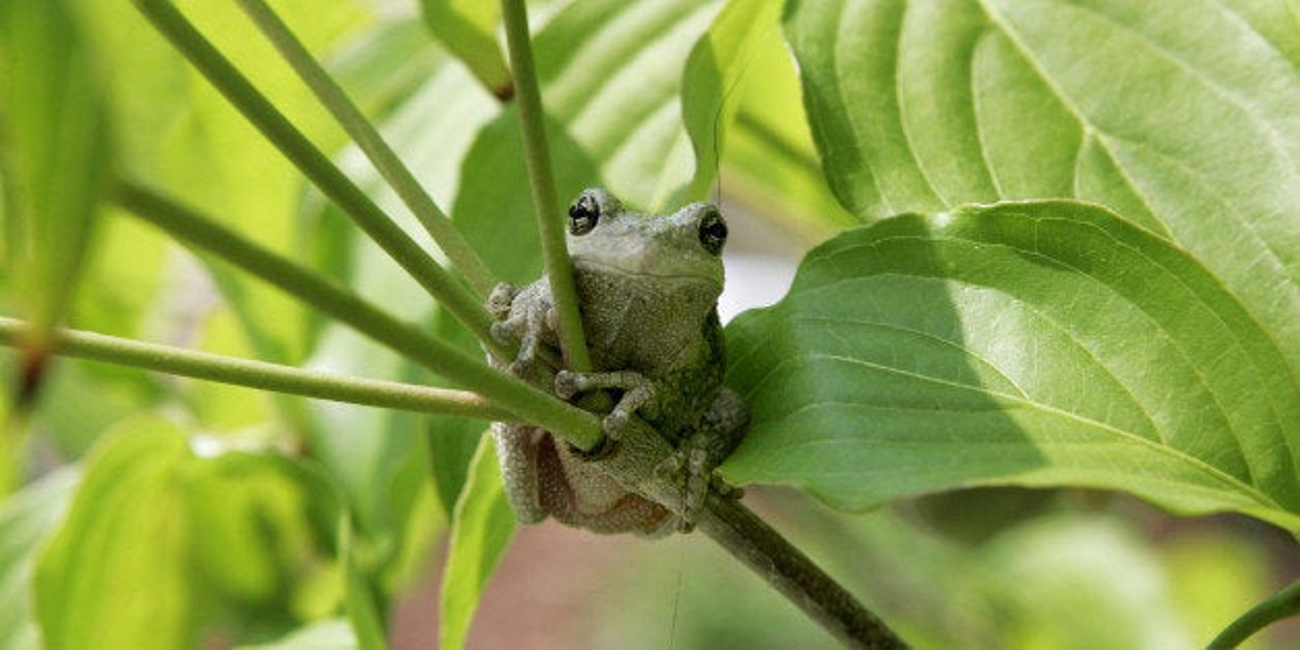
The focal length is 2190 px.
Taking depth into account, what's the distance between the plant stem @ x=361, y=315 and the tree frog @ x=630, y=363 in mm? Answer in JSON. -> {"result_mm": 62}
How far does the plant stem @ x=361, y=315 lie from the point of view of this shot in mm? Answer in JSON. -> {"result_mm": 192}
